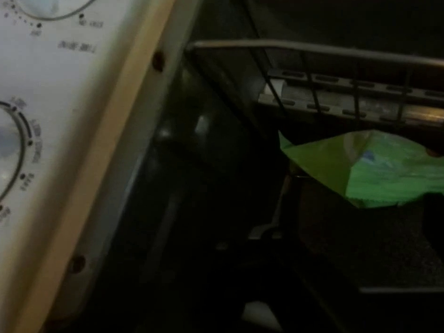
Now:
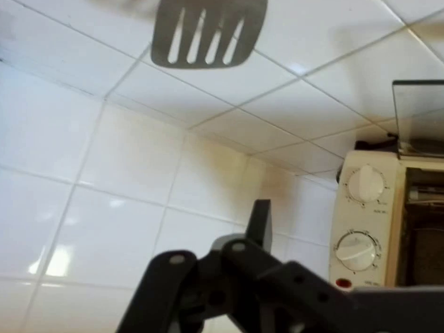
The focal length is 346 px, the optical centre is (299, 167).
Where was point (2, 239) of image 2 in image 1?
out of view
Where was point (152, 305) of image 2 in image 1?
on the gripper
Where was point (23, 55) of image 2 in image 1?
out of view
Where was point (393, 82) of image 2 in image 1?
out of view
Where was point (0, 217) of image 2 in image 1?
out of view
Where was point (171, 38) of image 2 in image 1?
out of view
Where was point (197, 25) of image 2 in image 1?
out of view
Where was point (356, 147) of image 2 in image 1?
out of view
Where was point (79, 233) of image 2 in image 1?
out of view
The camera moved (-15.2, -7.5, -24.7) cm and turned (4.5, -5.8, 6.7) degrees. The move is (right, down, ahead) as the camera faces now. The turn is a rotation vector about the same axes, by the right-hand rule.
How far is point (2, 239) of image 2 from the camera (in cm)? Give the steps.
In image 1: out of view, so can't triangulate
Depth: about 36.6 cm
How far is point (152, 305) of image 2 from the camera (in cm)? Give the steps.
In image 1: it moves with the camera, so can't triangulate
Depth: about 8.8 cm
